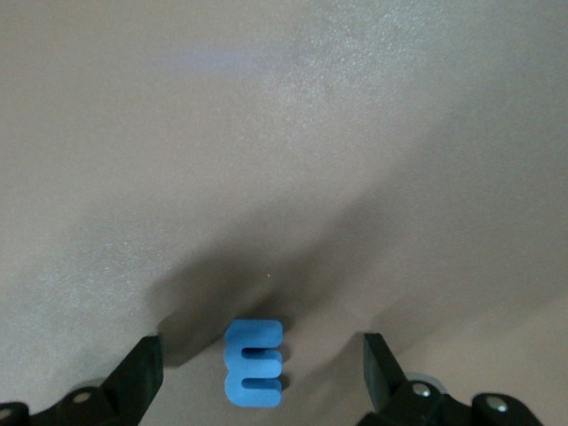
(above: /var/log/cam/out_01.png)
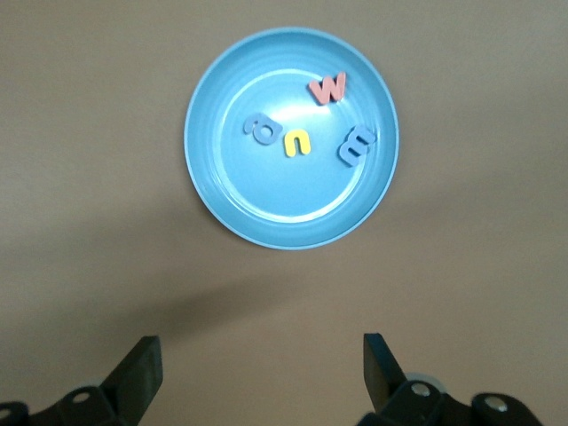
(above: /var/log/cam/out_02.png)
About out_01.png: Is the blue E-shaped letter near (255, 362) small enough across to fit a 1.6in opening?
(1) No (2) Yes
2
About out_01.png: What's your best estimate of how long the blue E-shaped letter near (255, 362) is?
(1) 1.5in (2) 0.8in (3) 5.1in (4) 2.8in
1
